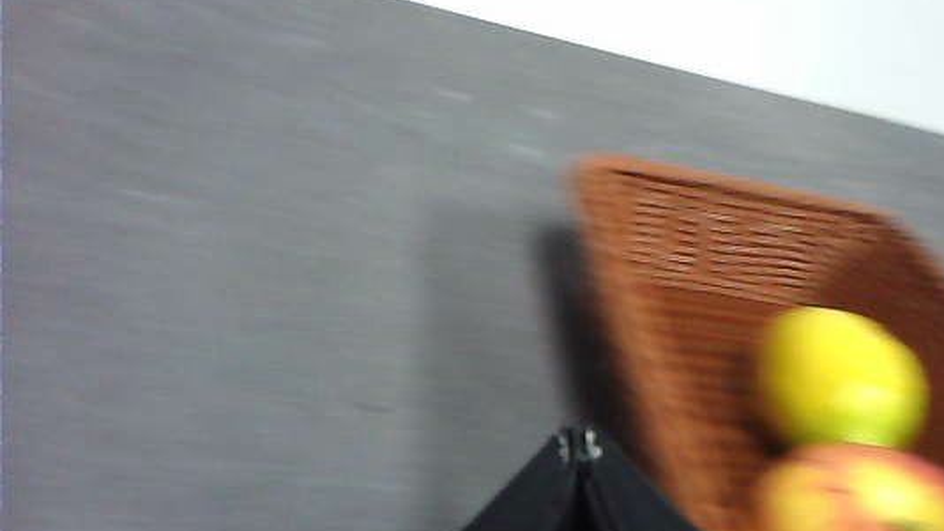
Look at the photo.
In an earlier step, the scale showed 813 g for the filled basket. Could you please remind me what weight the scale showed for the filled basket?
The scale showed 813 g for the filled basket.

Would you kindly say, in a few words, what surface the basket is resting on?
A flat grey surface

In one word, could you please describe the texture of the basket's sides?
Woven

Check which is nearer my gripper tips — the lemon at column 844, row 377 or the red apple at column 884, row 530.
the red apple

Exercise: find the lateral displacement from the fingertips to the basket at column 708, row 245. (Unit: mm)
67mm right

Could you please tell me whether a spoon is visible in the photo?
No, there is no spoon visible in the photo.

